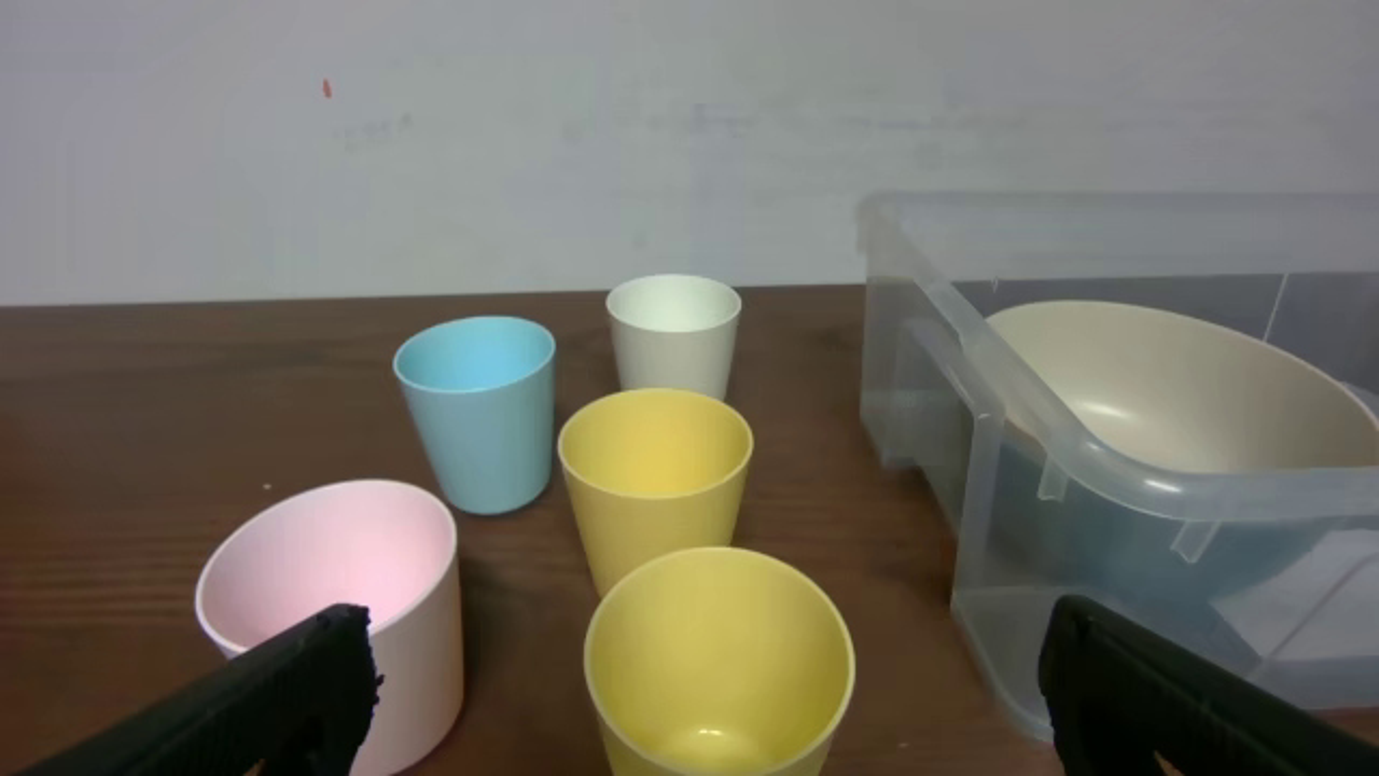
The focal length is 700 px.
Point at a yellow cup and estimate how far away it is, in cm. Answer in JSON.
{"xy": [653, 445], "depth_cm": 31.8}
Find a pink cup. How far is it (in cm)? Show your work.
Position in the image: (352, 542)
Edges: (264, 512), (461, 699)
Size in pixels = sqrt((461 - 264)^2 + (699 - 512)^2) = 272 px
True size ≈ 9.6 cm
Depth = focal length * true size / size in pixels = 700 * 9.6 / 272 = 24.7 cm
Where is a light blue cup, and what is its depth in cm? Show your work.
Position in the image: (477, 365)
Edges: (475, 317), (475, 511)
Size in pixels = 511 - 317 = 194 px
True size ≈ 9.9 cm
Depth = focal length * true size / size in pixels = 700 * 9.9 / 194 = 35.7 cm
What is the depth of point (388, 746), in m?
0.232
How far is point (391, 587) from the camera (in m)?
0.267
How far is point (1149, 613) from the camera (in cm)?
21.5
